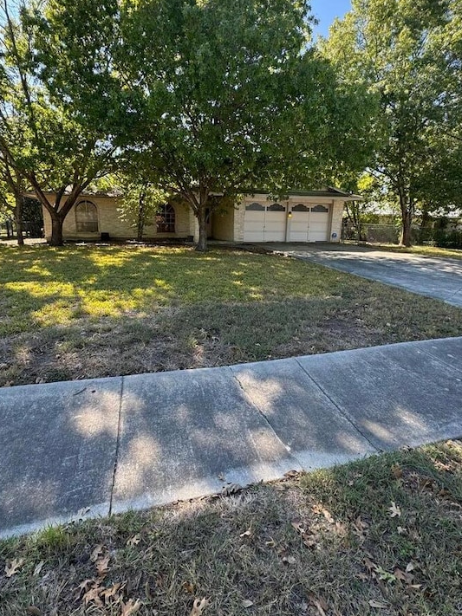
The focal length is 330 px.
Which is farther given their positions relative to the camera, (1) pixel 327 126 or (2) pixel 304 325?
(1) pixel 327 126

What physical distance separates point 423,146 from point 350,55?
5.34 meters

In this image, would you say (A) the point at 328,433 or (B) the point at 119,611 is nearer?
(B) the point at 119,611

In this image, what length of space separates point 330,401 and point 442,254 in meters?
14.8

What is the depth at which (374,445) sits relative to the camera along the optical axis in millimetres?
2324

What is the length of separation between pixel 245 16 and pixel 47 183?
10459 millimetres

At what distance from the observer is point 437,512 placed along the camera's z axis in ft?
5.99

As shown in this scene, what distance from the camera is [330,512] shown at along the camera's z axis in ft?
5.96

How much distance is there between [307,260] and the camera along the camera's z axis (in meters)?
11.3

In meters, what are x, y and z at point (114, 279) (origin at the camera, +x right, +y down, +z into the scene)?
(-2.48, -0.62, 6.88)

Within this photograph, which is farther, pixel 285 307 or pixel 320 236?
pixel 320 236

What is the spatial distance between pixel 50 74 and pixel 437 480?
1285 cm

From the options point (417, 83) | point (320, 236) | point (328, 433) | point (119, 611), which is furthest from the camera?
point (320, 236)

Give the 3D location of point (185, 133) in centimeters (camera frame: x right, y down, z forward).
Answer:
(-129, -500, 908)

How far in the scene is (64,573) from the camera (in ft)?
4.81

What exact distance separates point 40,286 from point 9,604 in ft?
18.7

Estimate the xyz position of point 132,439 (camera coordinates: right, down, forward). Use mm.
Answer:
(-682, 900, 2273)

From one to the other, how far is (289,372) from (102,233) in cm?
1733

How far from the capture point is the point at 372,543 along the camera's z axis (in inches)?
65.3

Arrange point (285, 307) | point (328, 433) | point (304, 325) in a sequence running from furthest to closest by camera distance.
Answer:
point (285, 307)
point (304, 325)
point (328, 433)

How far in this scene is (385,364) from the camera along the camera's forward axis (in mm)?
3429

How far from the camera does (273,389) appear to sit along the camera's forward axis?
2.94 meters

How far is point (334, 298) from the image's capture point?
595 cm
